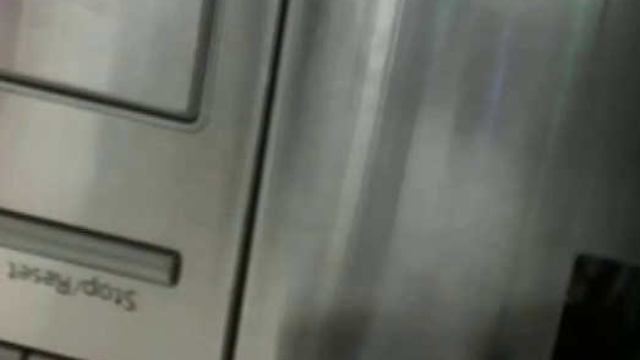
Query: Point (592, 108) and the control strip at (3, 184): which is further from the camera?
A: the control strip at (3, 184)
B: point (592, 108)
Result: A: the control strip at (3, 184)
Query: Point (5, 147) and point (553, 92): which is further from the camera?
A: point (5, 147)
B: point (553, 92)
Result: A: point (5, 147)
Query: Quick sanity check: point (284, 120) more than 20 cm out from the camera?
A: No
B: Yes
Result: A: No
